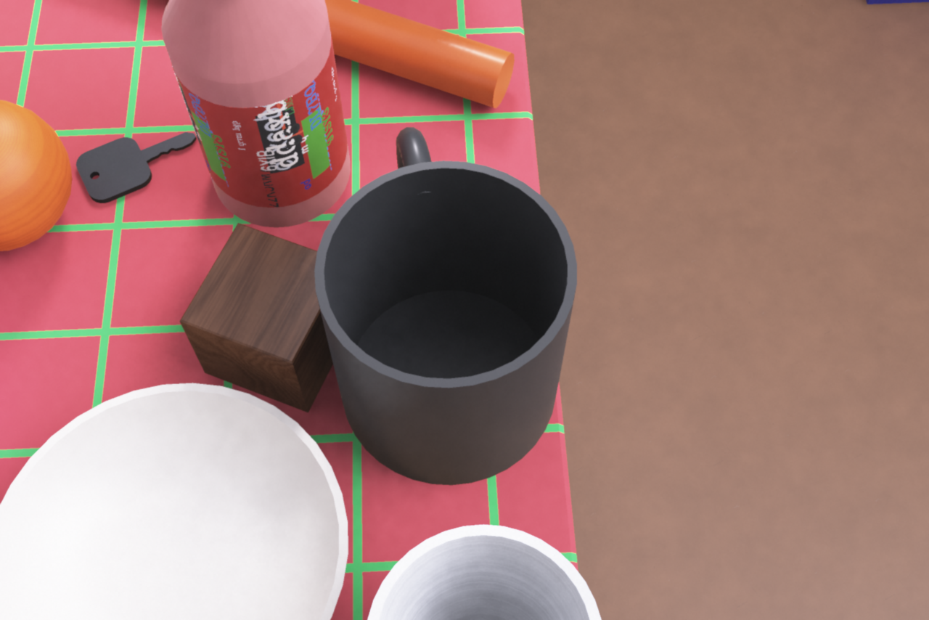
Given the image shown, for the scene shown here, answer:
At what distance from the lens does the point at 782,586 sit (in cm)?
132.7

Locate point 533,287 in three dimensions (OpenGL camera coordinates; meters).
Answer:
(0.025, 0.008, -0.403)

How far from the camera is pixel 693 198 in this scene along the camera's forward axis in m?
1.593

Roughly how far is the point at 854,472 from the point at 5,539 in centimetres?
122.1

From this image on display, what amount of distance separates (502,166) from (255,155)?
11.1 cm

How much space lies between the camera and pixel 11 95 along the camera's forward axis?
0.489 metres

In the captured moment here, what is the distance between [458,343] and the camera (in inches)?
16.78

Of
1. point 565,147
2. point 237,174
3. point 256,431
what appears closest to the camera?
point 256,431

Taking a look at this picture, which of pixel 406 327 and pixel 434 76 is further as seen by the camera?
pixel 434 76

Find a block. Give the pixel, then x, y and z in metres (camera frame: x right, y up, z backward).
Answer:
(261, 319), at (-0.071, -0.003, -0.386)

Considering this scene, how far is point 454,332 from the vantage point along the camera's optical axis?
42.9 cm

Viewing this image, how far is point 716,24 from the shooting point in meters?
1.750

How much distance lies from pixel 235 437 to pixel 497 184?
13.3 centimetres

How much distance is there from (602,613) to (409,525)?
38.42 inches

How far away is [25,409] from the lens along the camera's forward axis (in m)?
0.417

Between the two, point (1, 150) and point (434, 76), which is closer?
point (1, 150)

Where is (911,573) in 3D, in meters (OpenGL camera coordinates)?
(0.542, -0.319, -1.335)

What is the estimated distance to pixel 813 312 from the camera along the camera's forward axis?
150.4 centimetres
